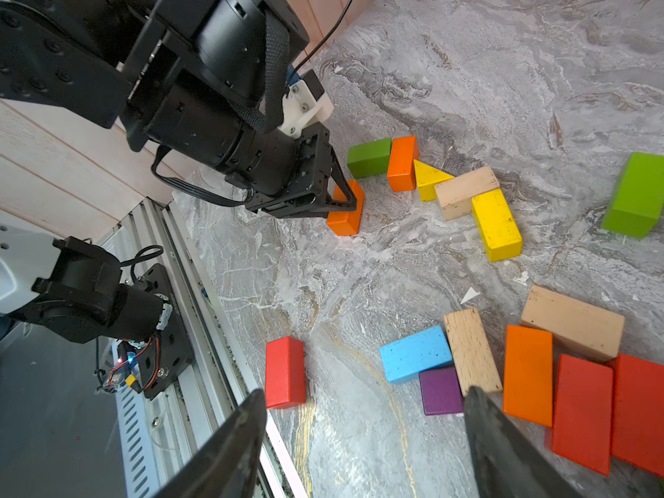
Q1. Please, the length of the blue block @ 421,351 (mm)?
A1. 57 mm

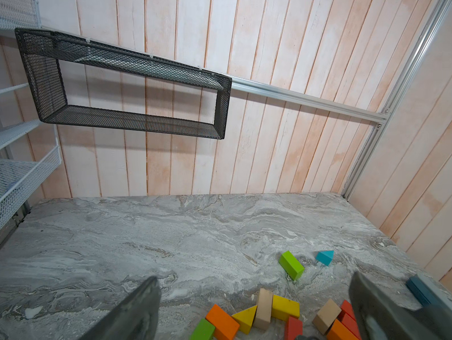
Q2. Please, the length of the yellow brick @ 285,308 (mm)?
A2. 57 mm

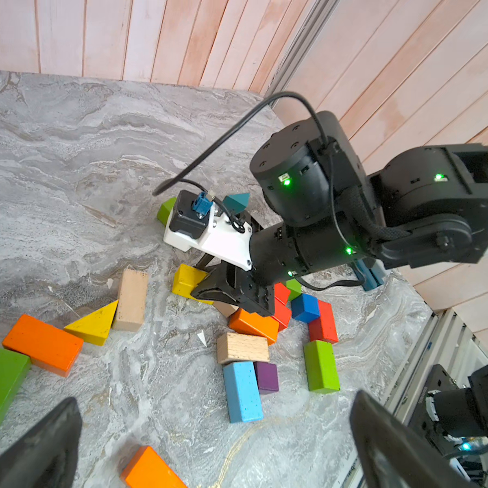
Q3. Please, the length of the orange brick @ 53,348 (mm)?
A3. 60 mm

